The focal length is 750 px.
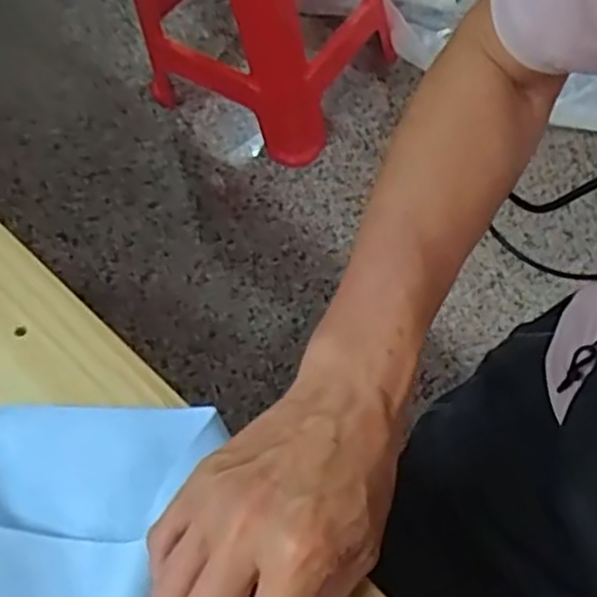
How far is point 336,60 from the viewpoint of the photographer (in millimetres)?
1264

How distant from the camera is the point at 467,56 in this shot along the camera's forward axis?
1.368 ft

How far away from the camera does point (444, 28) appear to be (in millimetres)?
1453

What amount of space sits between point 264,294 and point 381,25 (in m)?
0.532

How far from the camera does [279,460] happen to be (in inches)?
13.65

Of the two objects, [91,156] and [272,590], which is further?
[91,156]

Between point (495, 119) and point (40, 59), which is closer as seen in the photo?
point (495, 119)

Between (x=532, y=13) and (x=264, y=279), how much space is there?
94.6cm

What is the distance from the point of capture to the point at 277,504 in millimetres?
330

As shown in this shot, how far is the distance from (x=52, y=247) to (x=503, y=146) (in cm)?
107.2

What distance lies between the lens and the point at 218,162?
4.608ft

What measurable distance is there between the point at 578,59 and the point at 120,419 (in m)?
0.311

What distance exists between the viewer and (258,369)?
3.946ft

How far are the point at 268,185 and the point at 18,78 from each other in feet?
1.909

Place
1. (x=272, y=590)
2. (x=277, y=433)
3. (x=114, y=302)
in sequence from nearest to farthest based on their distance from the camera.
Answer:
(x=272, y=590)
(x=277, y=433)
(x=114, y=302)

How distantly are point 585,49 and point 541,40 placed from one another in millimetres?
23

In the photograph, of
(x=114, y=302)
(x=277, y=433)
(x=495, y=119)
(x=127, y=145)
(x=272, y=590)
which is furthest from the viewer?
(x=127, y=145)

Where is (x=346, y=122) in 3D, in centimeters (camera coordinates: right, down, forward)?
(9.2, -32.6, 138.0)

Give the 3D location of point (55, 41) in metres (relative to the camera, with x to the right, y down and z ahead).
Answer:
(-0.475, -0.516, 1.588)

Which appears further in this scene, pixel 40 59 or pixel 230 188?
pixel 40 59

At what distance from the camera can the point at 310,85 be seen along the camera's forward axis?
127.1 cm

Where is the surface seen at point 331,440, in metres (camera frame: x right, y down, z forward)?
(0.017, 0.066, 0.352)

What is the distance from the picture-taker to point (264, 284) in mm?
1276
